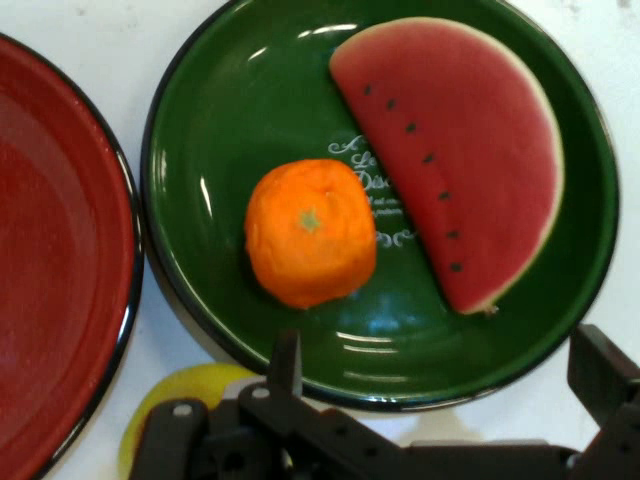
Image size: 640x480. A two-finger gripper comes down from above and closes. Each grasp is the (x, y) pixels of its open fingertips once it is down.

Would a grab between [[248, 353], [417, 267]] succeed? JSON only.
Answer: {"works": false, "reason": "slips"}

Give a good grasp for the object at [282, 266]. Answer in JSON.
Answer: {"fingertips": [[224, 264], [383, 218]]}

